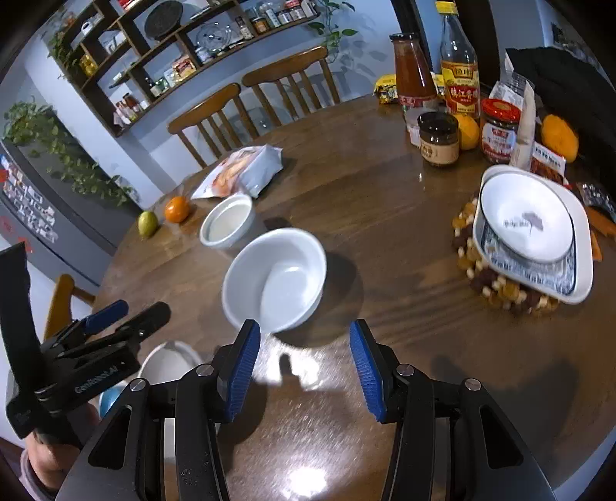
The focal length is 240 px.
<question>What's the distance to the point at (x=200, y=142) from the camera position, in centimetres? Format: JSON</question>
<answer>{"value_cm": 121.1}</answer>
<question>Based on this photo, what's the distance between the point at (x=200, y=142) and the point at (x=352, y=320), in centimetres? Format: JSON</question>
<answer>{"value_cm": 144.0}</answer>
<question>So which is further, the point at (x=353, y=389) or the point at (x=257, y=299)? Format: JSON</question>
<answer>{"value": "point at (x=257, y=299)"}</answer>
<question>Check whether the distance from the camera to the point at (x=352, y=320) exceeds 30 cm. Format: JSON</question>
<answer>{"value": false}</answer>
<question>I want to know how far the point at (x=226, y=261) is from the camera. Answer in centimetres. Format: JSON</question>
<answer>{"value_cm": 34.8}</answer>
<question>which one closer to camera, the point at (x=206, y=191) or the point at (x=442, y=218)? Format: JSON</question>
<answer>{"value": "point at (x=442, y=218)"}</answer>
